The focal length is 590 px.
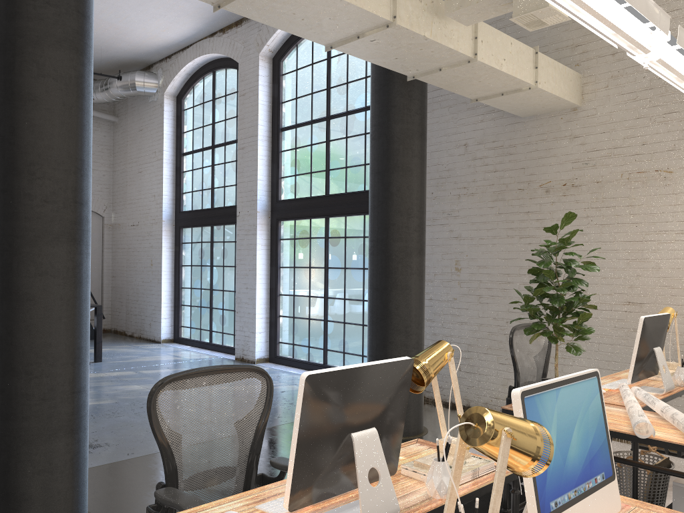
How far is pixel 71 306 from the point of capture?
3238 mm

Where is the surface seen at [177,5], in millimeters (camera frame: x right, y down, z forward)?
(-2483, -3931, 8932)

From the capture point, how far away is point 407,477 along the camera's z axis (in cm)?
222

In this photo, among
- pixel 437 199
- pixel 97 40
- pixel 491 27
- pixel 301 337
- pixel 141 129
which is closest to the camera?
pixel 491 27

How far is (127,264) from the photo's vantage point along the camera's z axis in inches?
485

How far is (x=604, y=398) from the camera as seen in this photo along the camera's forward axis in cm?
351

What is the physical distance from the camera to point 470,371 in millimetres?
6280

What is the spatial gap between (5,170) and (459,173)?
451 centimetres

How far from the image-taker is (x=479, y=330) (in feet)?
20.4

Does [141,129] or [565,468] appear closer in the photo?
[565,468]

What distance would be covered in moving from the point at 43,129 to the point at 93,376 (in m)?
5.54

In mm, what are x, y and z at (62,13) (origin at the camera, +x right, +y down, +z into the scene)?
(-1500, -1352, 3179)

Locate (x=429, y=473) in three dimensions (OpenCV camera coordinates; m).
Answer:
(0.30, 0.71, 2.03)

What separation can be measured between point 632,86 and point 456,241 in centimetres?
223

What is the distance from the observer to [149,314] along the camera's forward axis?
11.6m

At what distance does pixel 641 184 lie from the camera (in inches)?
199

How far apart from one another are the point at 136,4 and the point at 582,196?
7.16 meters

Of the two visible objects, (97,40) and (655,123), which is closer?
(655,123)

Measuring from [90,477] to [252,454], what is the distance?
2218mm

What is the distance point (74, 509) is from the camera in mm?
3272

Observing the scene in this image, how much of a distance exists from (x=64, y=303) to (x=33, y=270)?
0.77ft

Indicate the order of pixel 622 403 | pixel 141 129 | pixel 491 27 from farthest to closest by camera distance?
1. pixel 141 129
2. pixel 491 27
3. pixel 622 403

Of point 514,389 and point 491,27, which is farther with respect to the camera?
point 491,27
